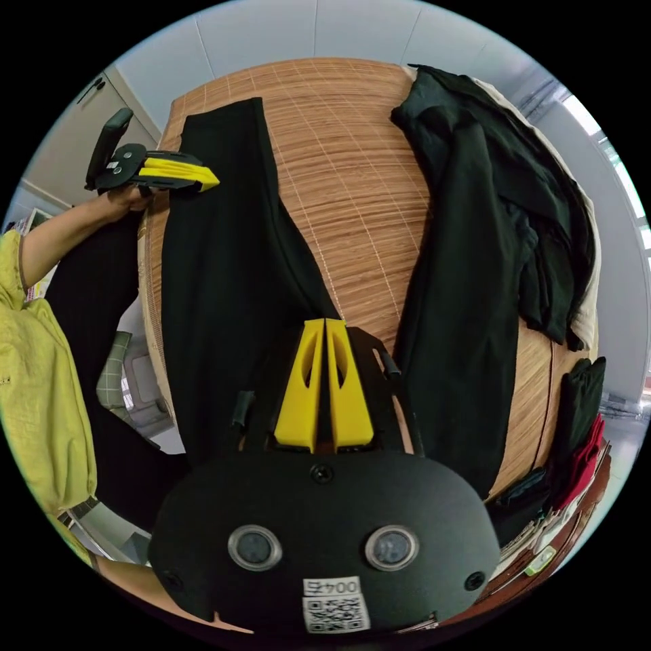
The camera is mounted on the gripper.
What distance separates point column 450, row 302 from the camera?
It's about 209 millimetres away.
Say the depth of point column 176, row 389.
Around 199 millimetres.
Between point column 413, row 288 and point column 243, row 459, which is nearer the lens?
It's point column 243, row 459.
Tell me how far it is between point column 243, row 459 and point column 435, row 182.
I'd say 373 millimetres.
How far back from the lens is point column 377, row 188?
It's about 229 millimetres away.
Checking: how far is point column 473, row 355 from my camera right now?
The depth is 222 millimetres.
